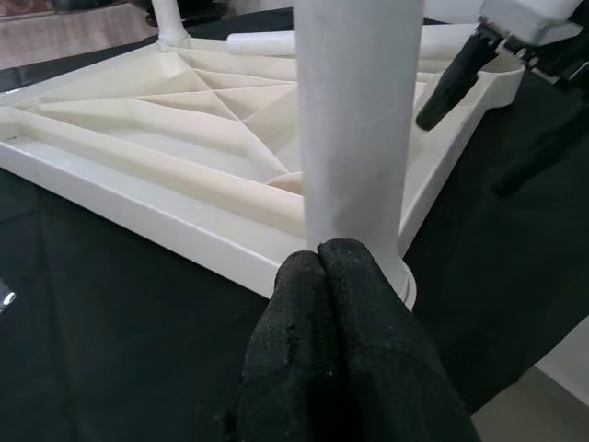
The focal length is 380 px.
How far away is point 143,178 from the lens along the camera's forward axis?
0.950 ft

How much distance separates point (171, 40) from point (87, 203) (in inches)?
13.82

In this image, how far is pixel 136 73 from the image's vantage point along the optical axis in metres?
0.456

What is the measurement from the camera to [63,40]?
3.831ft

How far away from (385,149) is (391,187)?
0.016 meters

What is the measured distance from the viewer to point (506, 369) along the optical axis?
0.586 ft

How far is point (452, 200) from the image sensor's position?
0.258m

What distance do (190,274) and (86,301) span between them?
6.1cm

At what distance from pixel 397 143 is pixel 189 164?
17.2cm

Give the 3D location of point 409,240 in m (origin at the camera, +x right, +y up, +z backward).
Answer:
(0.064, -0.013, -0.215)

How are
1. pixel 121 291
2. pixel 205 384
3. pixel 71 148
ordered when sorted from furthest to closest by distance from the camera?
pixel 71 148 → pixel 121 291 → pixel 205 384

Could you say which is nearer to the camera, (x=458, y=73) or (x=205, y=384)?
(x=205, y=384)

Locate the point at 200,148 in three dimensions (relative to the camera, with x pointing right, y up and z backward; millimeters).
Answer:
(-83, 60, -323)

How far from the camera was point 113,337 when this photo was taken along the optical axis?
19.7 cm

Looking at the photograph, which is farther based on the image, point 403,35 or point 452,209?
point 452,209

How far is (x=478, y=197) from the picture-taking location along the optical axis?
256mm

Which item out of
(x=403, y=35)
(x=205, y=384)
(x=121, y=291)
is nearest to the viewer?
(x=403, y=35)

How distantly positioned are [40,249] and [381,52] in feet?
0.867

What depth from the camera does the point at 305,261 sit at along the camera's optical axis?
0.087 m

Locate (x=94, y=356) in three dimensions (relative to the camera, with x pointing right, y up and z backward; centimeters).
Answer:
(-10.2, -7.0, -18.9)

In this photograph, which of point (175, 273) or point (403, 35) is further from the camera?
point (175, 273)

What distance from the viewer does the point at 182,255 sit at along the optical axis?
232 mm

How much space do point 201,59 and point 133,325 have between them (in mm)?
373
